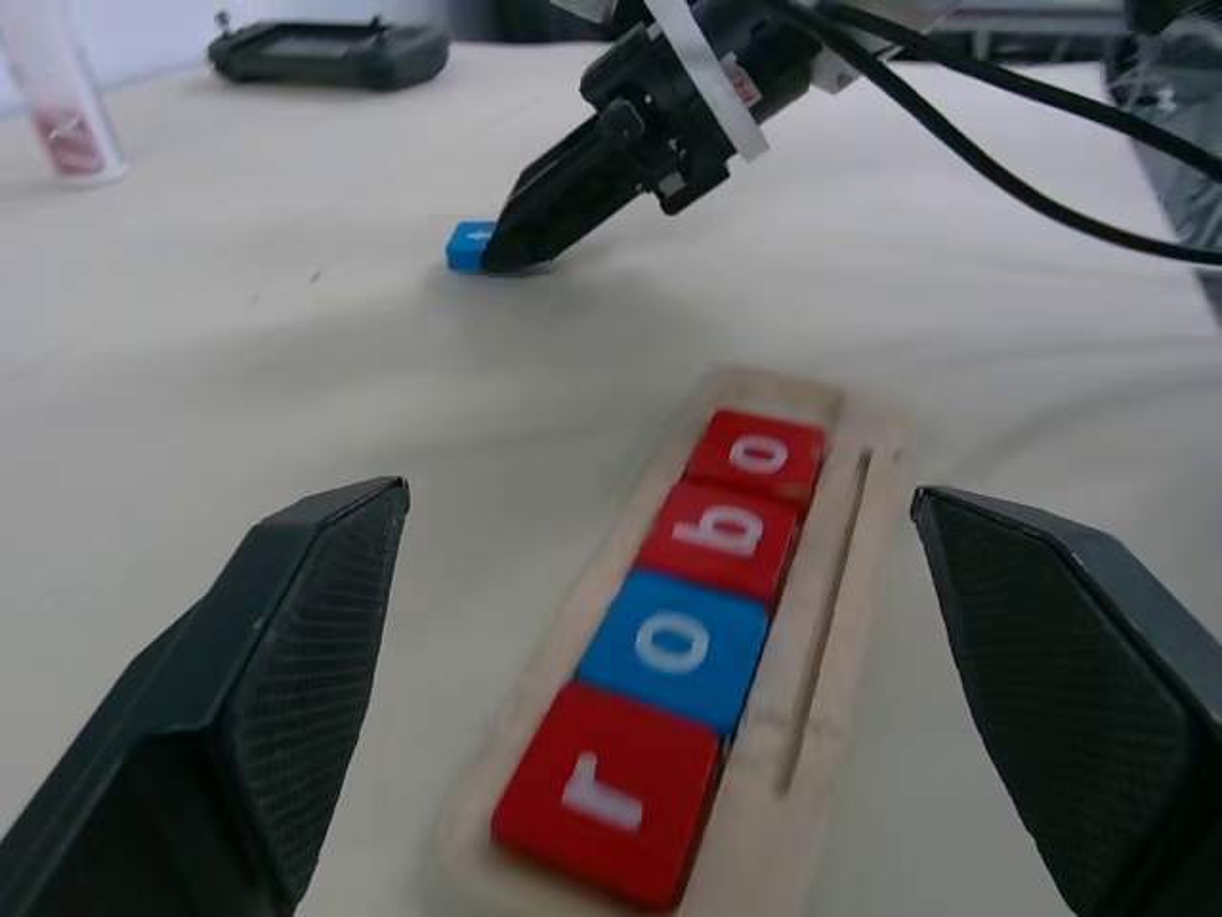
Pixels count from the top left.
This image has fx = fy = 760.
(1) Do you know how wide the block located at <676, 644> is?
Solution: 3.0 centimeters
